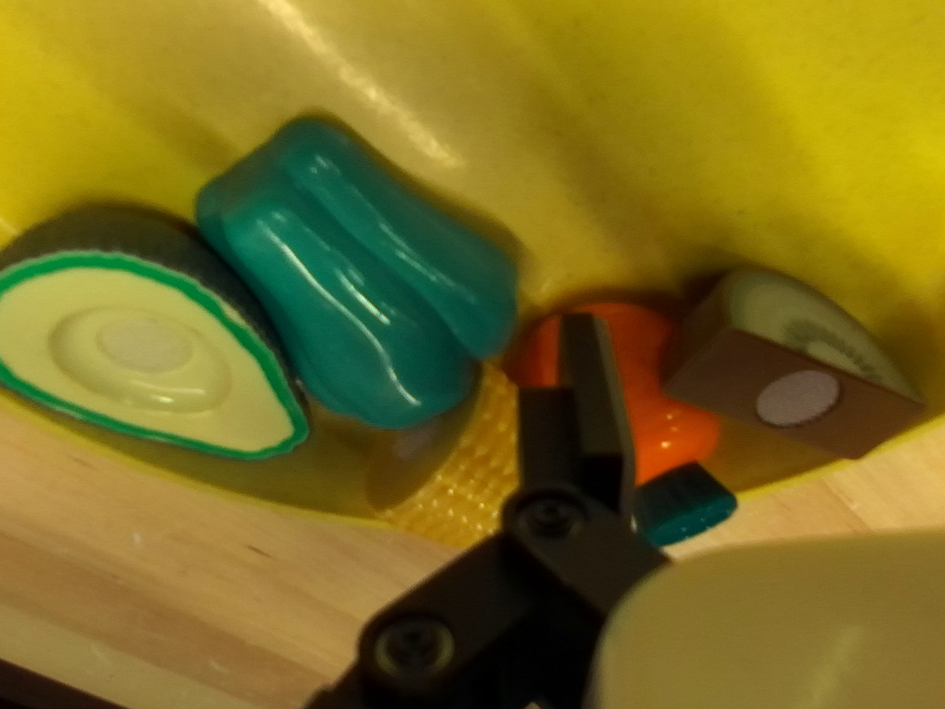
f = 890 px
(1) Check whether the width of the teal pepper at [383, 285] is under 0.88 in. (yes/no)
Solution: No
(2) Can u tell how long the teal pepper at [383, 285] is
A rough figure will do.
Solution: The span of the teal pepper at [383, 285] along its longest direction is 2 in.
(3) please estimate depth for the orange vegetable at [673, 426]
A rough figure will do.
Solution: The z-distance from the camera to the orange vegetable at [673, 426] is 7 in.
